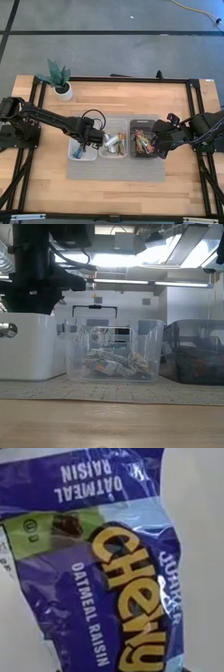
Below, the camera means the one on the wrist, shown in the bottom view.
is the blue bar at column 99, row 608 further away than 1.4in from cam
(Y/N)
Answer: Y
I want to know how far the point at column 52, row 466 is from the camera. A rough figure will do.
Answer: 3in
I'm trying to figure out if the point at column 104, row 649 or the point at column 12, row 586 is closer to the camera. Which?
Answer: the point at column 104, row 649
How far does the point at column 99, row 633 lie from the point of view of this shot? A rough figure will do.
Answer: 3in
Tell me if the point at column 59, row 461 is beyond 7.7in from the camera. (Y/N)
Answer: N
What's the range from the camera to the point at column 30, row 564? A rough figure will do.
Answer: 3in
